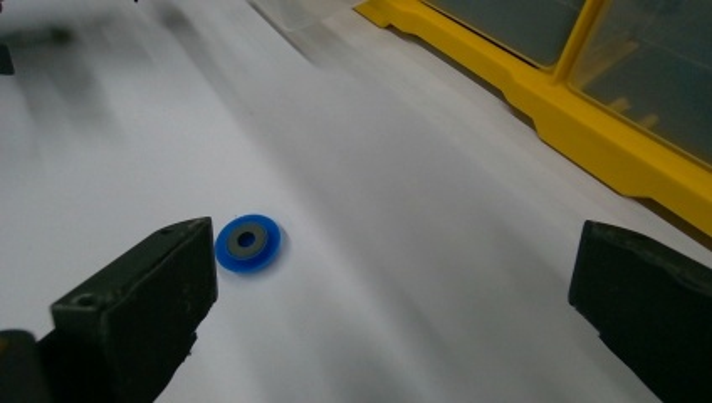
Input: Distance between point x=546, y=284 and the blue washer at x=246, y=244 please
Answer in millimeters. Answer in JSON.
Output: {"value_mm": 130}
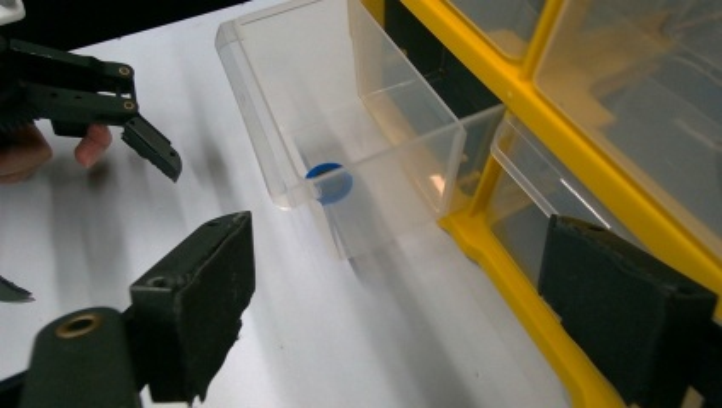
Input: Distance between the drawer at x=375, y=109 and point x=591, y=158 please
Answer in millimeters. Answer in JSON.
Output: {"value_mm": 168}
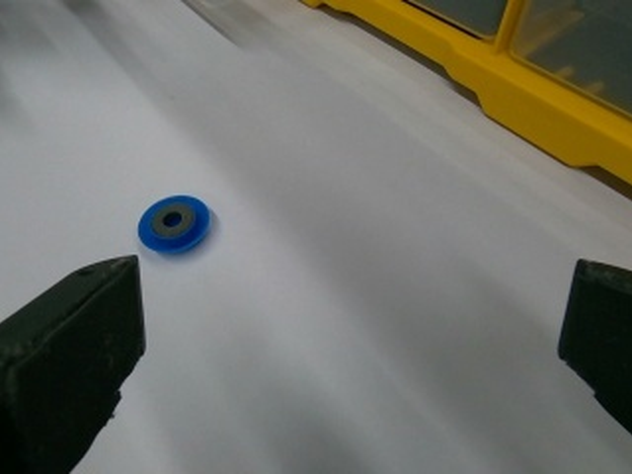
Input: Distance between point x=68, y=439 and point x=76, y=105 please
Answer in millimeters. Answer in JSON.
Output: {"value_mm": 223}
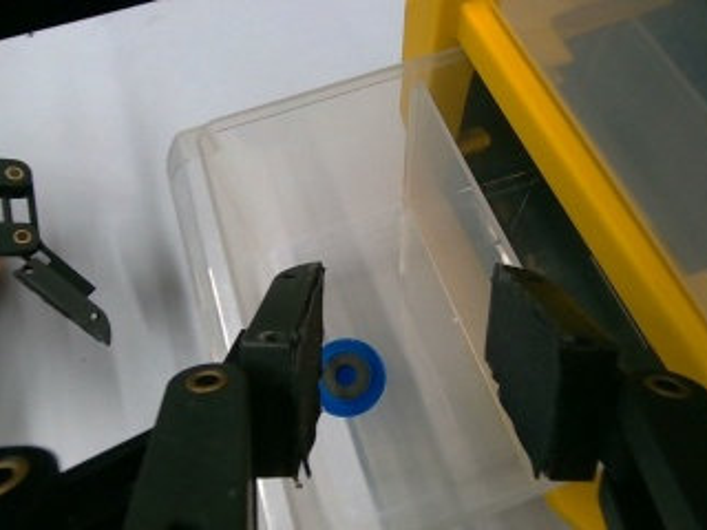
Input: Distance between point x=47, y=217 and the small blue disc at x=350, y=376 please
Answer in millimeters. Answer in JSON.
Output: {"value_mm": 184}
